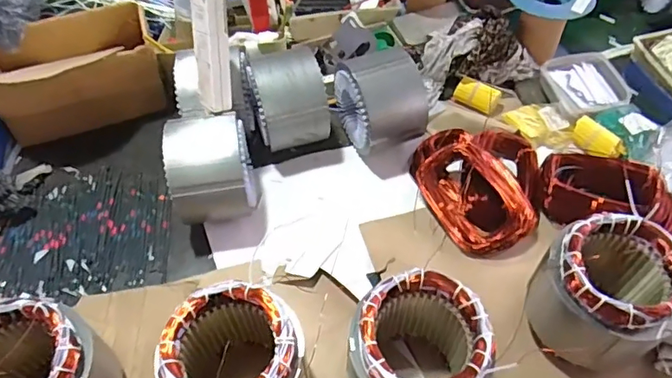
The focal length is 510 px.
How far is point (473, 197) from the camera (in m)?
0.77
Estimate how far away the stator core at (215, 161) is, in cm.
79.0
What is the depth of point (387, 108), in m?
0.80
